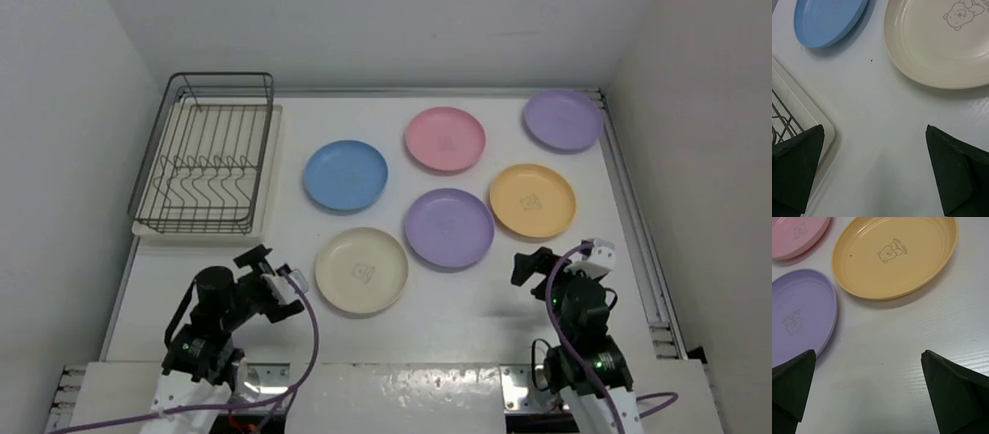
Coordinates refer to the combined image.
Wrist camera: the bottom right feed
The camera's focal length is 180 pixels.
larger camera distance the spot at x=815, y=377 or the spot at x=908, y=380: The spot at x=815, y=377
the orange-yellow plate seen at x=895, y=255 camera range: 29.0 centimetres
distance the spot at x=963, y=350 to the orange-yellow plate seen at x=895, y=255: 17.8 centimetres
the purple plate seen at x=789, y=322 distance to camera: 31.1 centimetres
farthest of the spot at x=826, y=393 and the spot at x=804, y=324: The spot at x=804, y=324
the spot at x=963, y=350 distance from lens: 21.1 centimetres
the spot at x=878, y=420 depth from viewpoint: 21.1 centimetres
